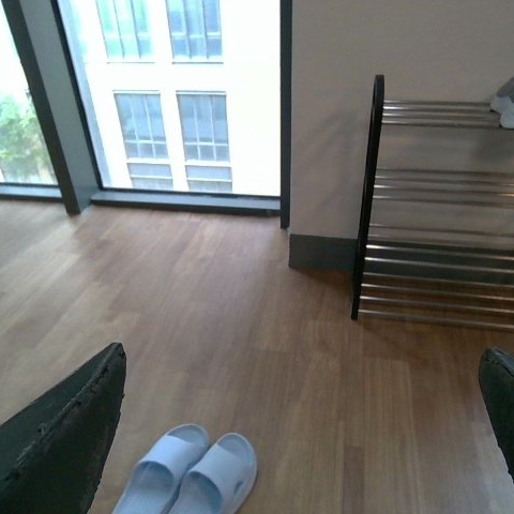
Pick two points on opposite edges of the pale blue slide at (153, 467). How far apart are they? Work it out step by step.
True span ≈ 7.6 cm
Opposite edges: (140, 459), (179, 483)
Apparent span = √((179 - 140)² + (483 - 459)²) = 46 px
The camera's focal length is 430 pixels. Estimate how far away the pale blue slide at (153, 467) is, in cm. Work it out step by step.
Depth = focal length · true span / apparent span = 430 · 7.6 / 46 = 71.0 cm
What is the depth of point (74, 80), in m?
1.63
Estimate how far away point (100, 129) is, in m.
1.79
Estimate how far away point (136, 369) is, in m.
0.93
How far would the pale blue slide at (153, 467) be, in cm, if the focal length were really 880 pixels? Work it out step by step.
Depth = focal length · true span / apparent span = 880 · 7.6 / 46 = 145.4 cm
